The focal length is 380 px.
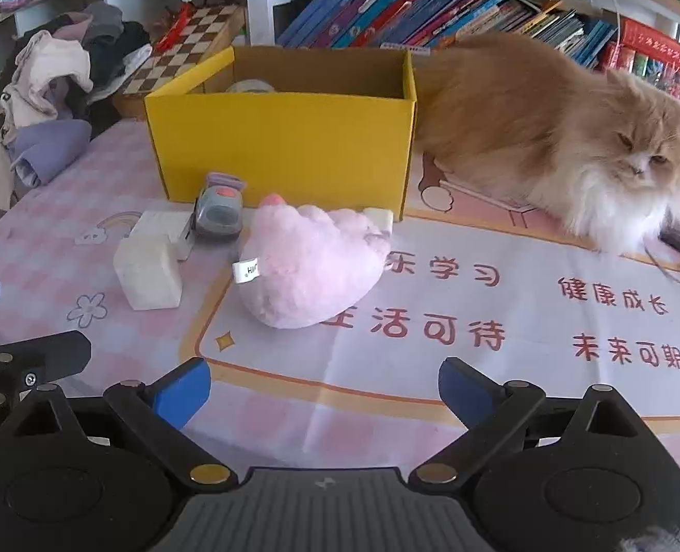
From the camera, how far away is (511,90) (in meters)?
0.366

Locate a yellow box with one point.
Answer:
[284,149]

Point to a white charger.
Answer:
(165,229)

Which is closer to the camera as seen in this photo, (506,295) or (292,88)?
(506,295)

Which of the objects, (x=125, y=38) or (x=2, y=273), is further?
(x=125, y=38)

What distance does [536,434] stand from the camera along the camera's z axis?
0.251 ft

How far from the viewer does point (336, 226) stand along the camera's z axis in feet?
0.808

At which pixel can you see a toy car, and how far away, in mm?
(220, 211), 297 mm

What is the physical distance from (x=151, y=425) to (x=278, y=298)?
15.4 cm

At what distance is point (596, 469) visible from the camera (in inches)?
1.88

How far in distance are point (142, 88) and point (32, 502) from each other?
65.0 centimetres

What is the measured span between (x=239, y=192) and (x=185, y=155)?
0.072 metres

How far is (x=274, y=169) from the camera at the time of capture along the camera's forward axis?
1.063 ft

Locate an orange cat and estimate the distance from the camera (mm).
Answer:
[557,139], 334 mm

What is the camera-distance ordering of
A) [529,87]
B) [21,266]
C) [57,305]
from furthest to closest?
1. [529,87]
2. [21,266]
3. [57,305]

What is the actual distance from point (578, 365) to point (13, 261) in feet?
1.755

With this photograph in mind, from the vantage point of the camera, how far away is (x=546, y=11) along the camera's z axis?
0.483 m

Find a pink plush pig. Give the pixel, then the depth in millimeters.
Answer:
(310,268), 217 millimeters

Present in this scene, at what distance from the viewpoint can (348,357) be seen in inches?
9.77

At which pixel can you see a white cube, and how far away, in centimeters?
[147,273], 24.1 centimeters

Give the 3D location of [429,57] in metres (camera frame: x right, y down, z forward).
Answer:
(0.113, -0.267, 0.410)

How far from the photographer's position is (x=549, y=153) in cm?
34.6

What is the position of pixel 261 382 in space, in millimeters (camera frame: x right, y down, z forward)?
(-49, 67, 233)
